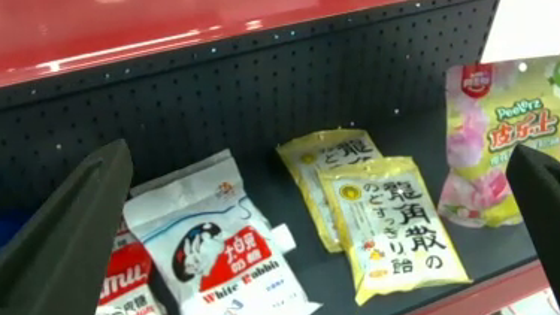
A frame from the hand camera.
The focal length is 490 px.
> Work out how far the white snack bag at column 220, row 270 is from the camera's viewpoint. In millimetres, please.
about 510 mm
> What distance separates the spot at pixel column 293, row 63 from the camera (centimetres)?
about 62.1 cm
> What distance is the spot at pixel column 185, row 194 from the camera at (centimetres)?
about 56.8 cm
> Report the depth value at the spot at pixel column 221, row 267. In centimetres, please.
about 51.3 cm
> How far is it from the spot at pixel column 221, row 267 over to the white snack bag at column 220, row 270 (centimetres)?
about 0.4 cm
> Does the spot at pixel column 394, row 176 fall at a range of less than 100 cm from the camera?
yes
